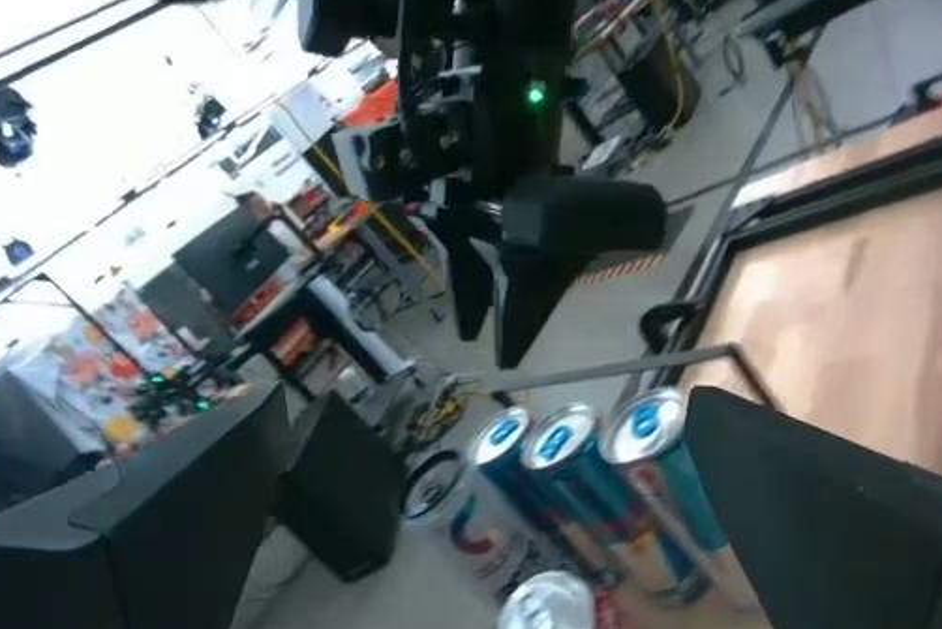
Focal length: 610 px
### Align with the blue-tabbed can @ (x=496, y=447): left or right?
Right.

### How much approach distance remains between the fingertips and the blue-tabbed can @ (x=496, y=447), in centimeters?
Approx. 25 centimeters.

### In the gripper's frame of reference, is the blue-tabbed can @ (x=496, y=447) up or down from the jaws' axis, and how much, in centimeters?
Down: 17 centimeters.

